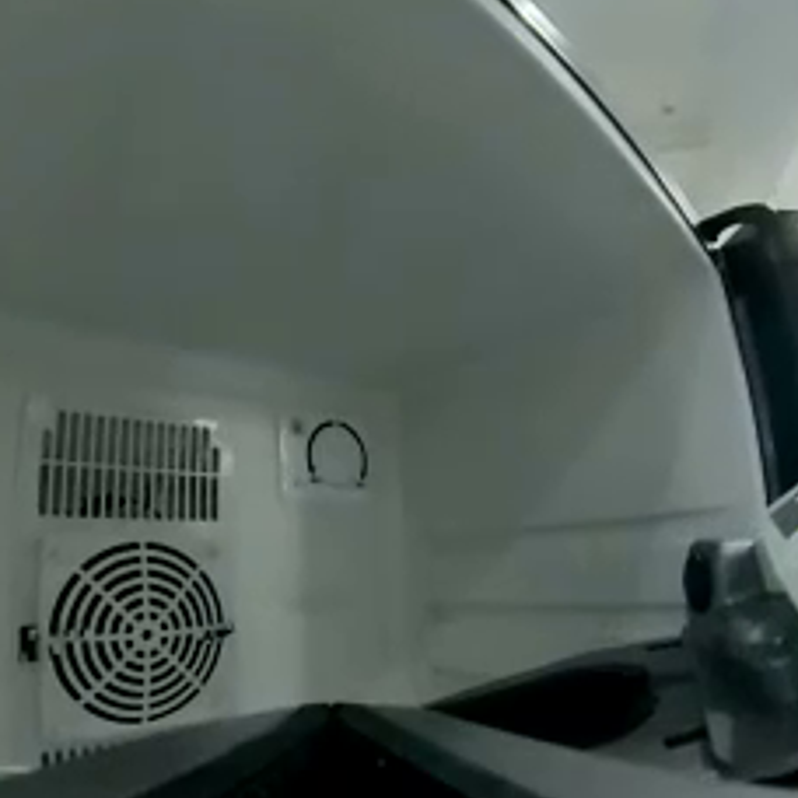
required jaw opening for the slotted vent grille at (103, 463): 4.8 centimeters
the slotted vent grille at (103, 463) camera distance: 22.9 centimeters
length of the slotted vent grille at (103, 463): 8.7 centimeters
